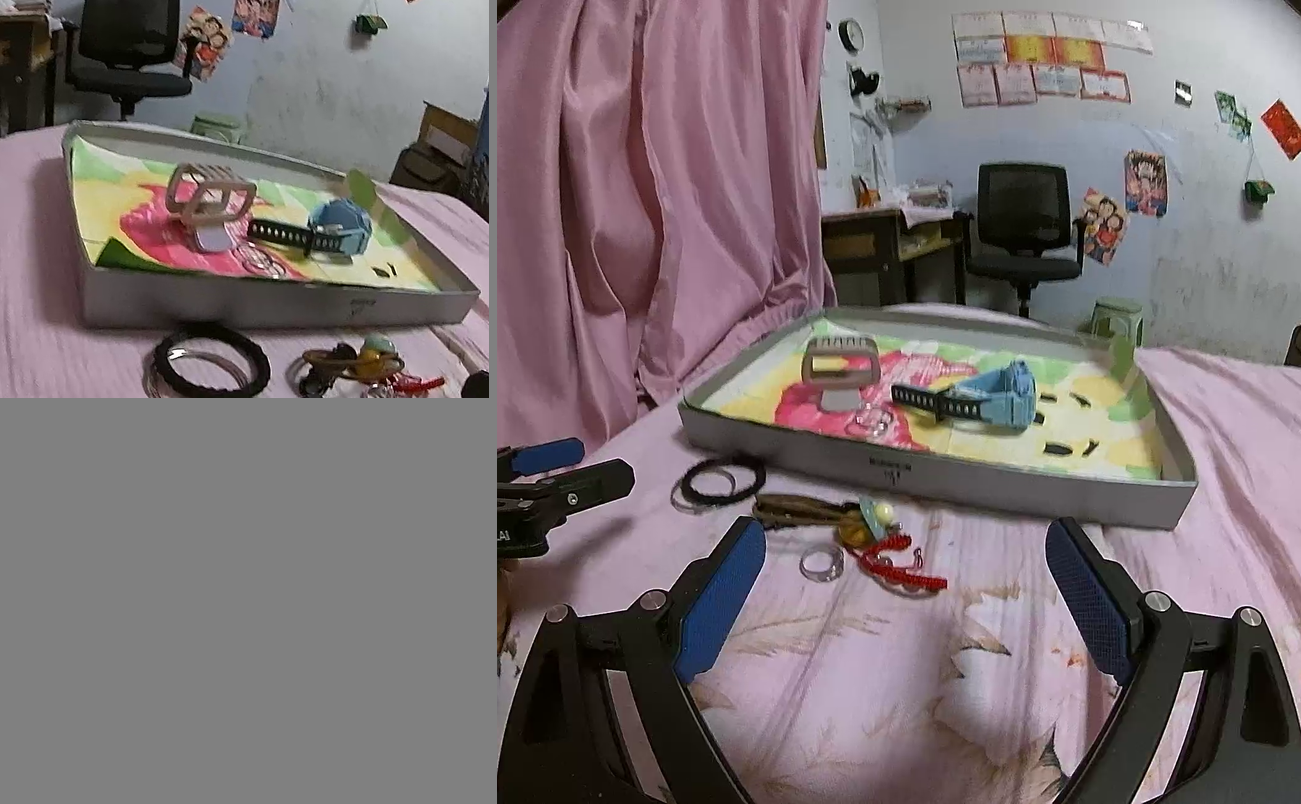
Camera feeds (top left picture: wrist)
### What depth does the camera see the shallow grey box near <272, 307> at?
19.8 cm

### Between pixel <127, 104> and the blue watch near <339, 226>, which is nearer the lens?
the blue watch near <339, 226>

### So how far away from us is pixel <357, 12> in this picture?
223.0 cm

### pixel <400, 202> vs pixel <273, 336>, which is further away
pixel <400, 202>

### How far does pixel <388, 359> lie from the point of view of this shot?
19.9 cm

